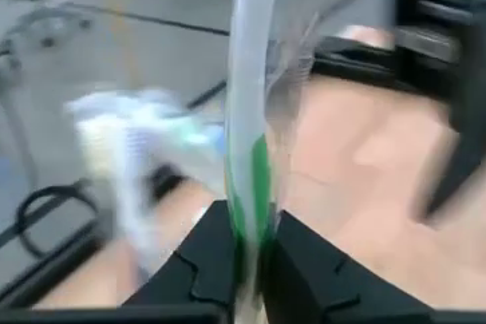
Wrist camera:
Query: Give the two-axis move, ignoring depth, that centers the gripper on the slim wrapped toothbrush located at column 245, row 151.
A) left 0.2 cm and down 2.5 cm
B) left 0.2 cm and up 2.5 cm
Result: B
Query: At what distance from the camera does the slim wrapped toothbrush located at column 245, row 151 appear?
A) 8.4 cm
B) 4.1 cm
Result: A
